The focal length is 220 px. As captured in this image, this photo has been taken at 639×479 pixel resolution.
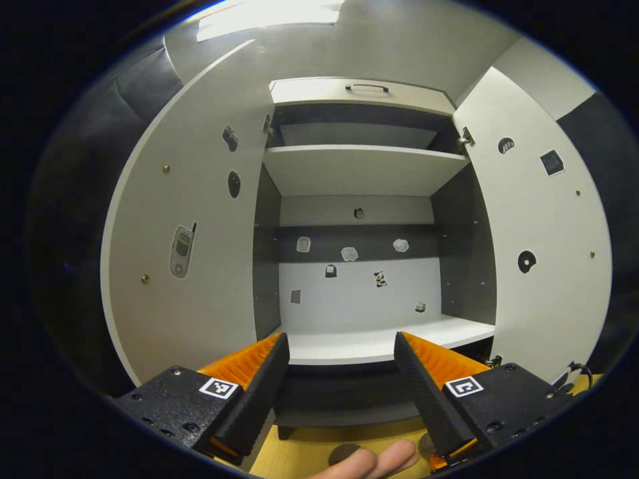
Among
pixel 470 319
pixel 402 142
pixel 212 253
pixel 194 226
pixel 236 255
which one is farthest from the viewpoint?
pixel 402 142

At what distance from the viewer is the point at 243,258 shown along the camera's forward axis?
29.8cm

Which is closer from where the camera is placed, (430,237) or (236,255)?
(236,255)

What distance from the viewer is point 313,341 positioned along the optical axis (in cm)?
40.4

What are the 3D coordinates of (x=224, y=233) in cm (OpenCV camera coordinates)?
(-11.6, -0.8, 24.3)

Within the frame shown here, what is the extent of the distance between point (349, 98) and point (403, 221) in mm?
434

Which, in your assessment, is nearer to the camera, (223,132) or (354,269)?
(223,132)

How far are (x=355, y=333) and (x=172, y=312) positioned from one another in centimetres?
42.4

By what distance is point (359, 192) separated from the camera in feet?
2.030

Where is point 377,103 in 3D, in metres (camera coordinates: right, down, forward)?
(0.135, -0.396, 0.423)

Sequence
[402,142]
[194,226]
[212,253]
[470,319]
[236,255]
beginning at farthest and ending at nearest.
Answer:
1. [402,142]
2. [470,319]
3. [236,255]
4. [212,253]
5. [194,226]

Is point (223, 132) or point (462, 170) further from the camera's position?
point (462, 170)

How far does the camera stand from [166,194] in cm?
13.4

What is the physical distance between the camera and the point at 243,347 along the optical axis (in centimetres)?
25.0

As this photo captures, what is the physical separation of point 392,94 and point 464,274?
0.581 metres

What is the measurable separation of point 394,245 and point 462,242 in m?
0.200

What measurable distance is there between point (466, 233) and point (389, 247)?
0.750 feet

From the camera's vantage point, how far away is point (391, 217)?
612mm

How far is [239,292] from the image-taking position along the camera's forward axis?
0.270 meters

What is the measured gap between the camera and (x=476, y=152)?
34.6cm

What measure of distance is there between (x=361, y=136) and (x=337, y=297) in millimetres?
542

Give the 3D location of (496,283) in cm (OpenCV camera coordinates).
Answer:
(34.9, 10.0, 30.6)

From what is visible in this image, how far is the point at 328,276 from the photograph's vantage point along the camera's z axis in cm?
58.5
